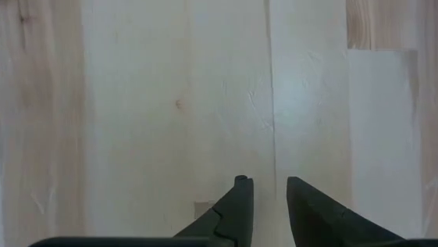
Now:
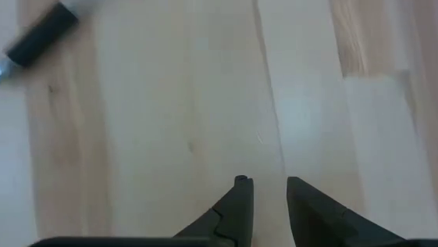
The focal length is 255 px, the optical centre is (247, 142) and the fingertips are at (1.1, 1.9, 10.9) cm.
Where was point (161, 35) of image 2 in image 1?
out of view
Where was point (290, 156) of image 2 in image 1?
[282, 132]
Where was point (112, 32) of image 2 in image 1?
out of view
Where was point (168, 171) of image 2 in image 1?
[151, 131]
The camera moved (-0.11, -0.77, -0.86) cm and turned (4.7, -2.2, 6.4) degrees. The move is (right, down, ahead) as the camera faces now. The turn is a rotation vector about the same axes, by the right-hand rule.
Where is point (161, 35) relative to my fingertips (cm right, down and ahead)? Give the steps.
Match in image 1: out of view, so can't triangulate
Depth ≈ 14.3 cm
Right of the camera = (x - centre x) × depth / focal length = (161 - 247) × 14.3 / 255 = -4.8 cm
Down from the camera = (y - centre y) × depth / focal length = (35 - 142) × 14.3 / 255 = -6.0 cm
From the fingertips = (right, down, depth) - fingertips = (-4.8, -6.0, 14.3) - (1.1, 1.9, 10.9) = (-5.9, -7.9, 3.4) cm
Between the fingers? no
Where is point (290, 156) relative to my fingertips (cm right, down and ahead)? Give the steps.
Match in image 1: (282, 132)
Lens distortion: small
With the camera's turn undone = (282, 132) rotated by (-4.7, 2.2, -6.4) degrees = (292, 148)
Parallax in y = 148 - 156 = -8 px, too small to triangulate
Depth ≈ 14.4 cm
Right of the camera = (x - centre x) × depth / focal length = (290 - 247) × 14.4 / 255 = 2.4 cm
Down from the camera = (y - centre y) × depth / focal length = (156 - 142) × 14.4 / 255 = 0.8 cm
From the fingertips = (right, down, depth) - fingertips = (2.4, 0.8, 14.4) - (1.1, 1.9, 10.9) = (1.3, -1.1, 3.5) cm
Between the fingers? no
